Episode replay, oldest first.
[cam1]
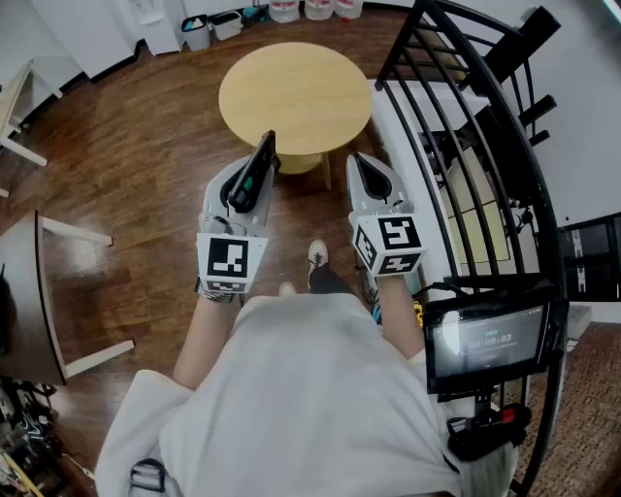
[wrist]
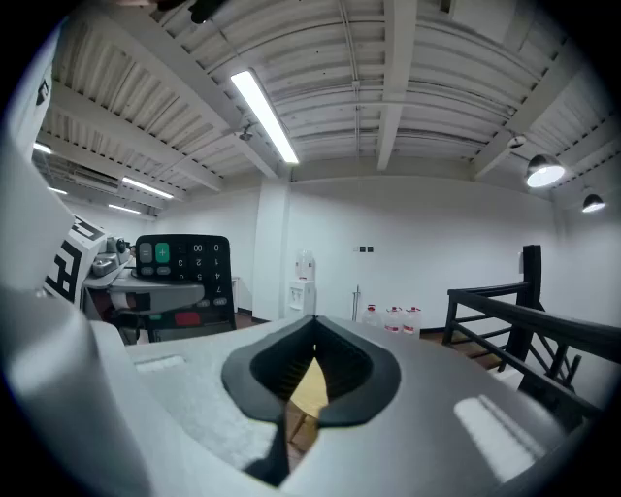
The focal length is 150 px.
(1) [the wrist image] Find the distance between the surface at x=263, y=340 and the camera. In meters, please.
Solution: 0.07
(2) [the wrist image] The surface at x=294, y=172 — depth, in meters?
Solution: 2.43
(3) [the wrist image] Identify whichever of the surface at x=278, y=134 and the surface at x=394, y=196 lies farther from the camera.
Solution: surface at x=394, y=196
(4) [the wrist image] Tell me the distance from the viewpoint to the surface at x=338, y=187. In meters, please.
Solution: 2.25
